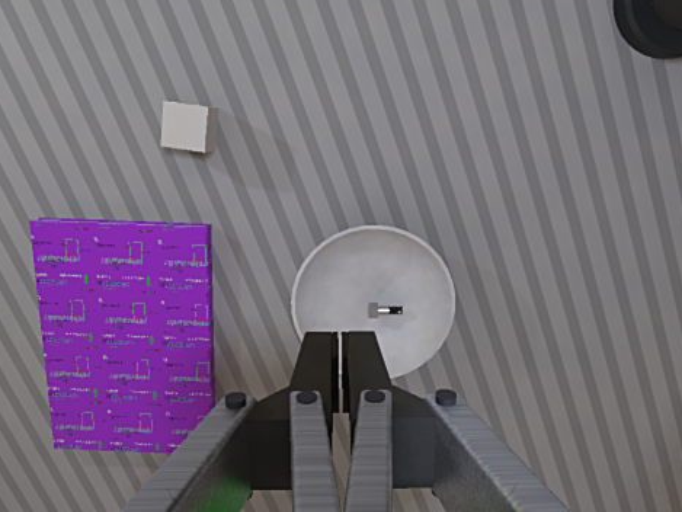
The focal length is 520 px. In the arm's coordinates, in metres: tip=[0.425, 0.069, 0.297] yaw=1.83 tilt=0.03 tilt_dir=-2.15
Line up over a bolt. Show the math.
Bolt: pixel (383, 310)
Going straight down, the gripper lands at: (344, 204)
Gap right in the picture ≈ 0.032 m
Gap up in the picture ≈ -0.088 m
Picture right, in the arm's axes = (cos(yaw), sin(yaw)) = (cos(1.83), sin(1.83)) = (-0.256, 0.967)
Picture up, in the arm's axes = (-sin(yaw), cos(yaw)) = (-0.967, -0.256)
Move = gap right × picture right + gap up × picture up = 0.032 × (-0.256, 0.967) + (-0.088) × (-0.967, -0.256) = (0.077, 0.053) m
New position = tip + move = (0.425, 0.069) + (0.077, 0.053) = (0.502, 0.122) m
Distance to move = √(0.077² + 0.053²) = 0.093 m
Lined up before moving (within 0.02 m)? 0.093 ≥ 0.02, so no
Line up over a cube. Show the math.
Cube: pixel (189, 127)
Going straight down, the gripper lands at: (344, 204)
Gap right in the picture ≈ -0.113 m
Gap up in the picture ≈ 0.064 m
Picture right, in the arm's axes = (cos(yaw), sin(yaw)) = (cos(1.83), sin(1.83)) = (-0.256, 0.967)
Picture up, in the arm's axes = (-sin(yaw), cos(yaw)) = (-0.967, -0.256)
Move = gap right × picture right + gap up × picture up = -0.113 × (-0.256, 0.967) + 0.064 × (-0.967, -0.256) = (-0.033, -0.126) m
New position = tip + move = (0.425, 0.069) + (-0.033, -0.126) = (0.392, -0.057) m
Distance to move = √((-0.033)² + (-0.126)²) = 0.130 m
Lined up before moving (within 0.02 m)? 0.130 ≥ 0.02, so no
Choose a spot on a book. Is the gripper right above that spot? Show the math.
Book: pixel (125, 330)
Going straight down, the gripper lands at: (344, 204)
Gap right in the picture ≈ -0.188 m
Gap up in the picture ≈ -0.105 m
Picture right, in the arm's axes = (cos(yaw), sin(yaw)) = (cos(1.83), sin(1.83)) = (-0.256, 0.967)
Picture up, in the arm's axes = (-sin(yaw), cos(yaw)) = (-0.967, -0.256)
Move = gap right × picture right + gap up × picture up = -0.188 × (-0.256, 0.967) + (-0.105) × (-0.967, -0.256) = (0.150, -0.155) m
New position = tip + move = (0.425, 0.069) + (0.150, -0.155) = (0.575, -0.086) m
Distance to move = √(0.150² + (-0.155)²) = 0.216 m
Lined up (within 0.02 m)? 0.216 ≥ 0.02, so no
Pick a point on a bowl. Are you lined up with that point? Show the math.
Bowl: pixel (383, 281)
Going straight down, the gripper lands at: (344, 204)
Gap right in the picture ≈ 0.033 m
Gap up in the picture ≈ -0.066 m
Picture right, in the arm's axes = (cos(yaw), sin(yaw)) = (cos(1.83), sin(1.83)) = (-0.256, 0.967)
Picture up, in the arm's axes = (-sin(yaw), cos(yaw)) = (-0.967, -0.256)
Move = gap right × picture right + gap up × picture up = 0.033 × (-0.256, 0.967) + (-0.066) × (-0.967, -0.256) = (0.055, 0.049) m
New position = tip + move = (0.425, 0.069) + (0.055, 0.049) = (0.480, 0.118) m
Distance to move = √(0.055² + 0.049²) = 0.074 m
Lined up (within 0.02 m)? 0.074 ≥ 0.02, so no
